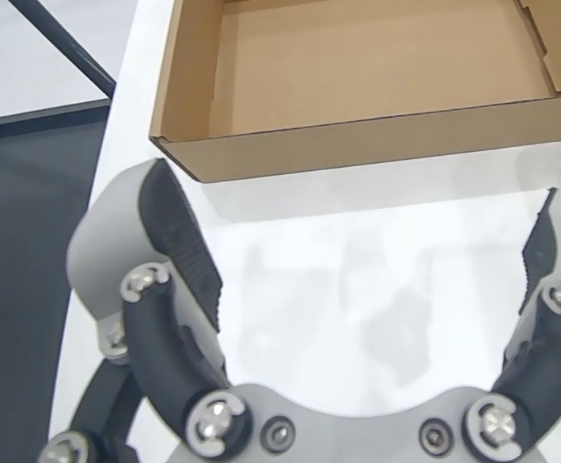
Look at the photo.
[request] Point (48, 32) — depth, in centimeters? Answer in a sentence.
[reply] In camera coordinates, point (48, 32) has a depth of 43.9 centimeters.
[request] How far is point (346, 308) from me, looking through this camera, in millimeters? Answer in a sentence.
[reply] Looking through the camera, point (346, 308) is about 253 millimeters away.
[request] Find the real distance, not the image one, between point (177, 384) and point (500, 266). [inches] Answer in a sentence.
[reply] Measured point to point, point (177, 384) and point (500, 266) are 9.0 inches apart.
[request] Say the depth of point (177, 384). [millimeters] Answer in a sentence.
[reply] In this image, the depth of point (177, 384) is roughly 78 millimeters.
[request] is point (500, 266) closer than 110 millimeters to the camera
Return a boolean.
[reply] False
